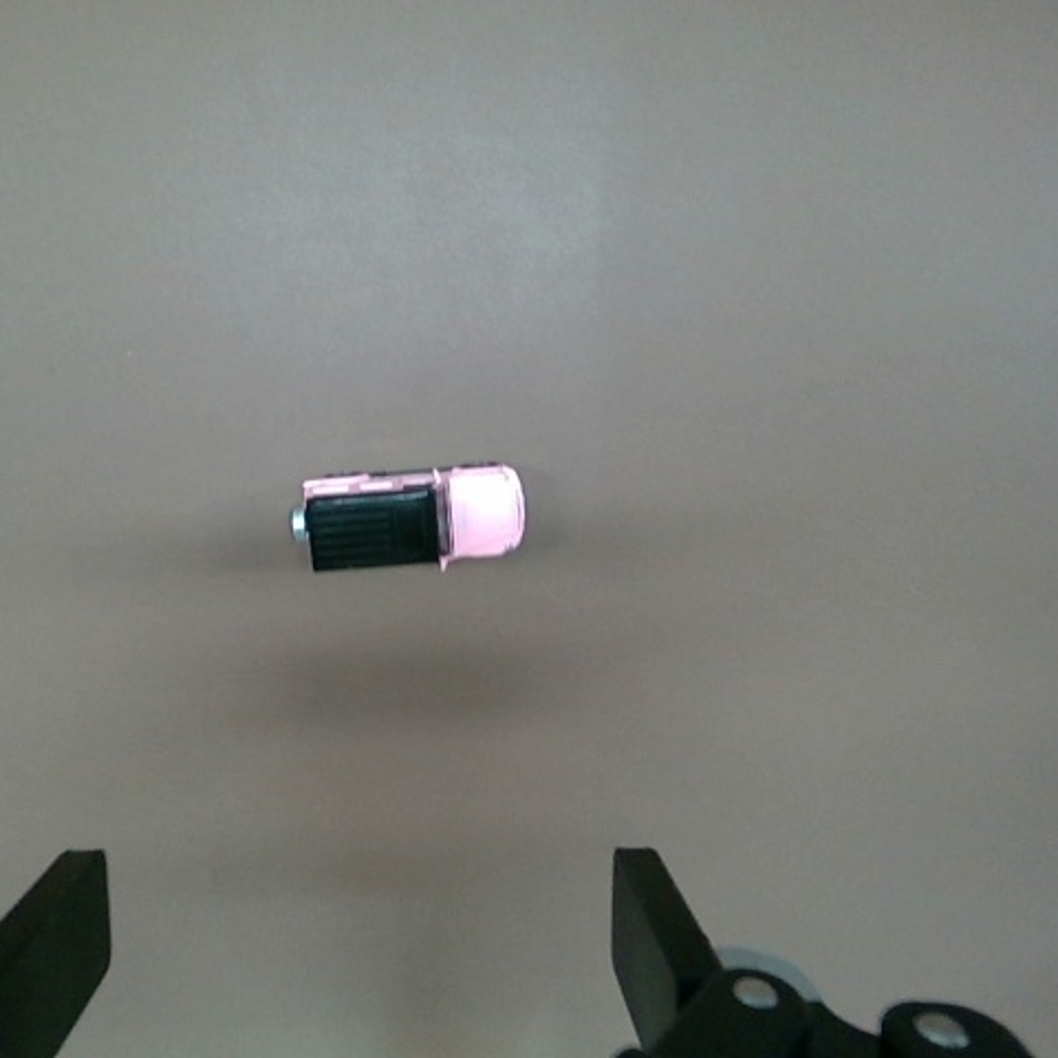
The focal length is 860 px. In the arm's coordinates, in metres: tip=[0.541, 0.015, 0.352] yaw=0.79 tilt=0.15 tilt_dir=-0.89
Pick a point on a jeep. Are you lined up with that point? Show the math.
Jeep: pixel (413, 521)
Going straight down, the gripper lands at: (406, 517)
Gap right in the image ≈ 0.004 m
Gap up in the image ≈ -0.002 m
Image right, in the arm's axes = (cos(yaw), sin(yaw)) = (cos(0.79), sin(0.79)) = (0.704, 0.710)
Image up, in the arm's axes = (-sin(yaw), cos(yaw)) = (-0.710, 0.704)
Move = gap right × image right + gap up × image up = 0.004 × (0.704, 0.710) + (-0.002) × (-0.710, 0.704) = (0.004, 0.001) m
New position = tip + move = (0.541, 0.015) + (0.004, 0.001) = (0.545, 0.016) m
Length of the move = √(0.004² + 0.001²) = 0.004 m
Lined up (within 0.02 m)? 0.004 < 0.02, so yes
